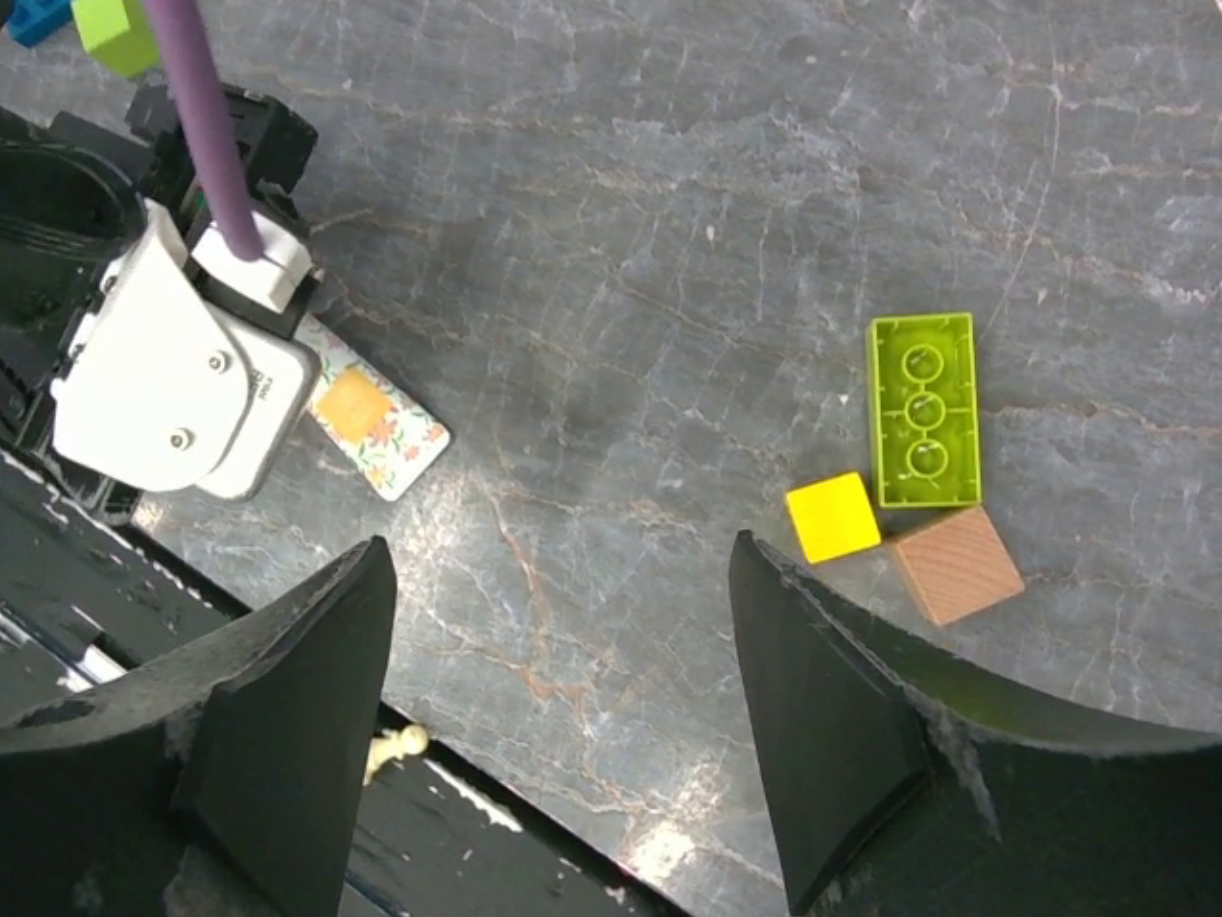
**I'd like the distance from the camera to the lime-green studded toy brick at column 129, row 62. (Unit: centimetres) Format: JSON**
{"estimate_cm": 36.3}

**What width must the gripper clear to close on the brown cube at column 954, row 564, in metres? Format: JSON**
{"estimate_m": 0.032}

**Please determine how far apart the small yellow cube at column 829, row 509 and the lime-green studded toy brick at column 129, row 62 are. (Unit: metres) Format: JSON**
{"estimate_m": 0.352}

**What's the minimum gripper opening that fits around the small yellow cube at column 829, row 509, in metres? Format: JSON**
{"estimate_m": 0.026}

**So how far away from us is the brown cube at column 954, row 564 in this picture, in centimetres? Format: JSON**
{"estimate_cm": 26.5}

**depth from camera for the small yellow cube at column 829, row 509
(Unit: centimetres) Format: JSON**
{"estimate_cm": 27.7}

